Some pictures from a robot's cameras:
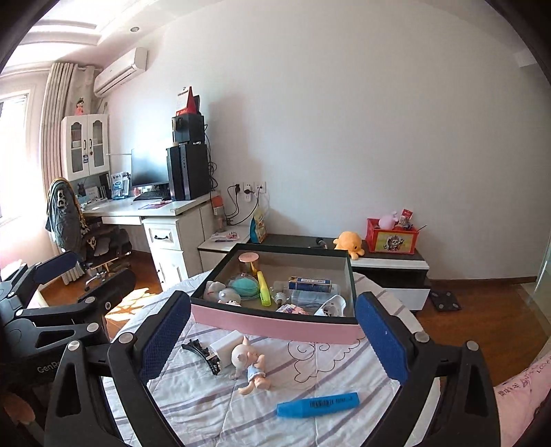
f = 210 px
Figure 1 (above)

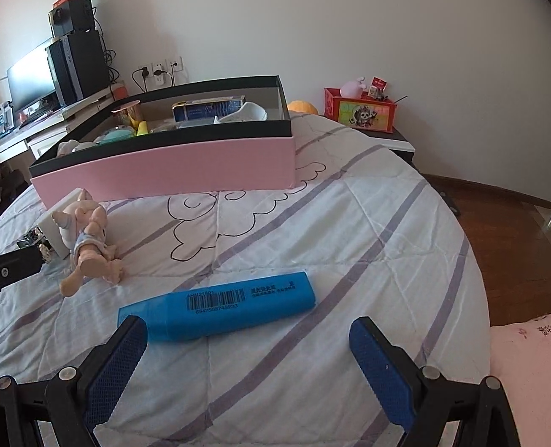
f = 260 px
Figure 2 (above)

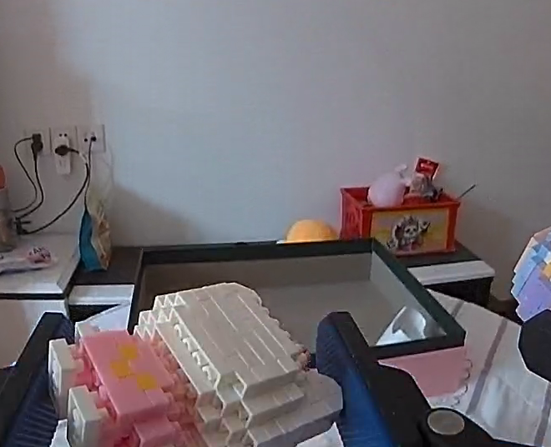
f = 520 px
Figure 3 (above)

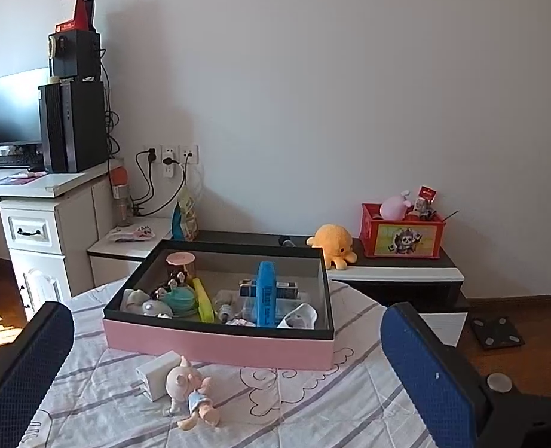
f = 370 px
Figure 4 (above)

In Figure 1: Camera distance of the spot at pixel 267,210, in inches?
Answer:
61.8 inches
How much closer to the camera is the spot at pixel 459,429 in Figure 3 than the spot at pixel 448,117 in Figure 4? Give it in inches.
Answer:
55.7 inches
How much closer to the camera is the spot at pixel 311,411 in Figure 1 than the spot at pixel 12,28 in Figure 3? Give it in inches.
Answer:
45.6 inches
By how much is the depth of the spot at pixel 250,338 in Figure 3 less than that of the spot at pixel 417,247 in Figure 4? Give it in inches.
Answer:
53.4 inches
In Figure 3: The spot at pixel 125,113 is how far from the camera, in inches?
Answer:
58.6 inches
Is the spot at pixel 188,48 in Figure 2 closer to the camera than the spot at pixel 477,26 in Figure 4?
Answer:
yes
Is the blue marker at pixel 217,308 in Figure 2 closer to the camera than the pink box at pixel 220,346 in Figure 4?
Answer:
yes
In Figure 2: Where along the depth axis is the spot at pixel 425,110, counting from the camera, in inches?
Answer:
50.7 inches
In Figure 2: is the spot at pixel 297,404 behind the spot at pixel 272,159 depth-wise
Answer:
no
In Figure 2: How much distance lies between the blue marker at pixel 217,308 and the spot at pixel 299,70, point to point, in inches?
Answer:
54.4 inches
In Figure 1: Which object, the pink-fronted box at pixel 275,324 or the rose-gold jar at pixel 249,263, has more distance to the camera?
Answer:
the rose-gold jar
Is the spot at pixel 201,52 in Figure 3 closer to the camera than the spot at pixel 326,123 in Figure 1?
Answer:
no
